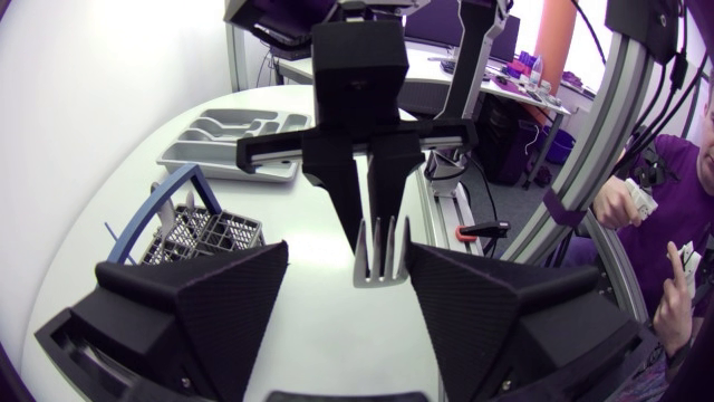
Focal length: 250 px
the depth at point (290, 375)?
25.7 cm
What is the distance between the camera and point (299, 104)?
85.5 cm
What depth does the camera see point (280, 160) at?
15.9 cm
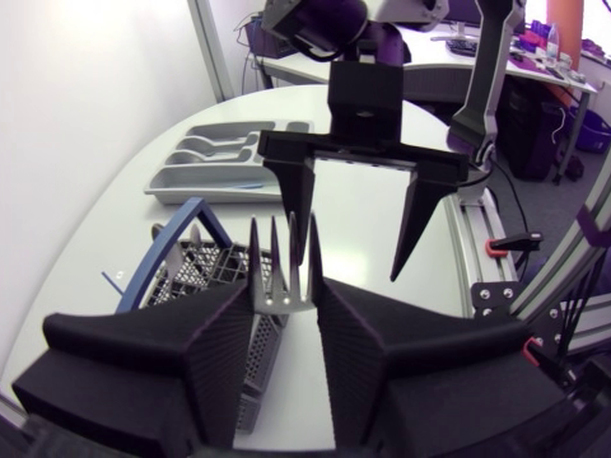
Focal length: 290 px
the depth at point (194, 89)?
112.9 cm
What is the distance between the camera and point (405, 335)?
4.7 cm
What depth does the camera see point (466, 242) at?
40.4 cm
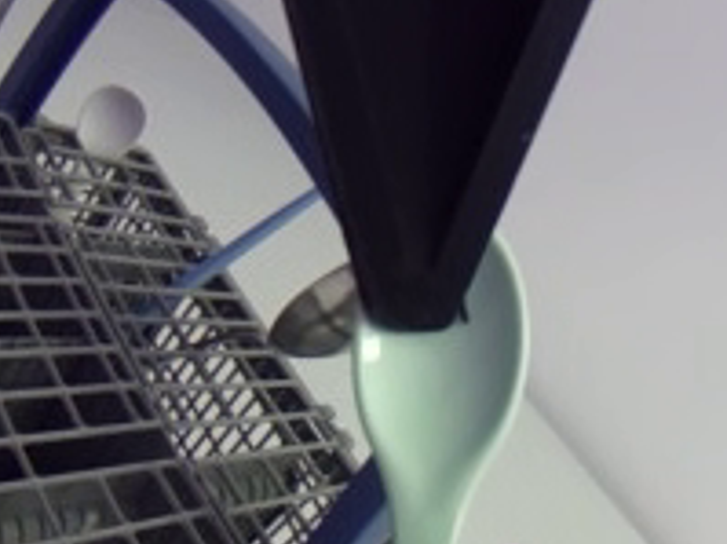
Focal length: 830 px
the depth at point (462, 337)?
11.6 cm
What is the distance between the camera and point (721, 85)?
66.6 cm
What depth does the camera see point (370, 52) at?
9.6 cm
